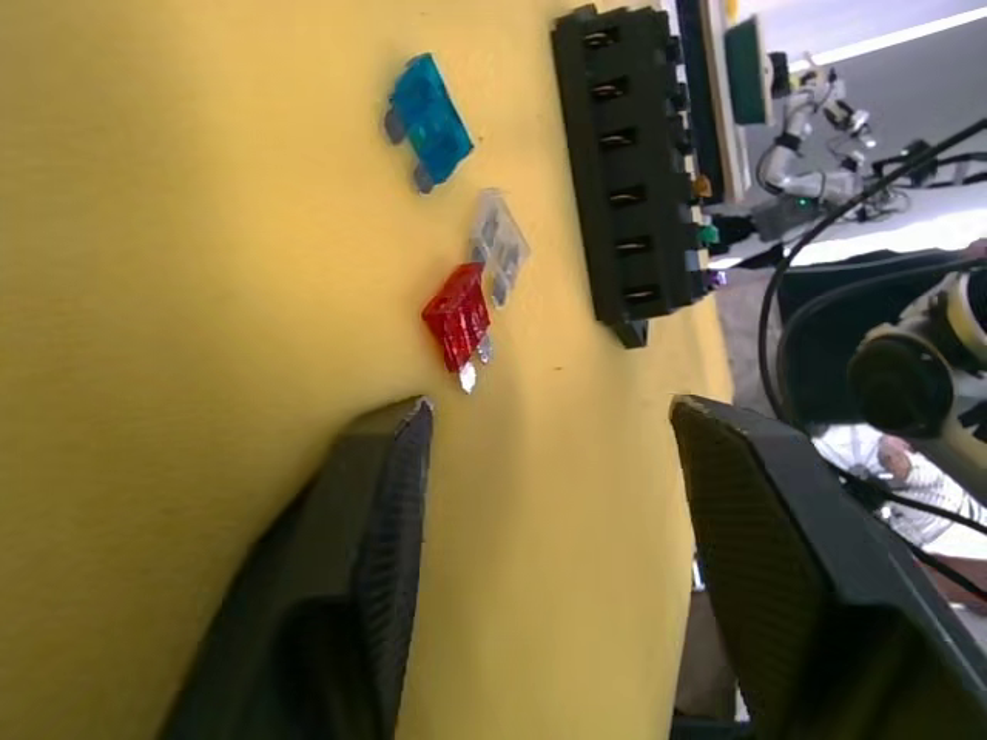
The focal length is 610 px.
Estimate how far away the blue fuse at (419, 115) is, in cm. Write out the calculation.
Actual size ~ 1.9 cm
Edges: (400, 75), (448, 177)
Size in pixels = sqrt((448 - 400)**2 + (177 - 75)**2) = 113 px
Depth = focal length * actual size / size in pixels = 610 * 1.9 / 113 = 10.3 cm
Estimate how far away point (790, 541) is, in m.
0.06
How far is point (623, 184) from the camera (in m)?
0.18
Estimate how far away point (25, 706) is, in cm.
4.8
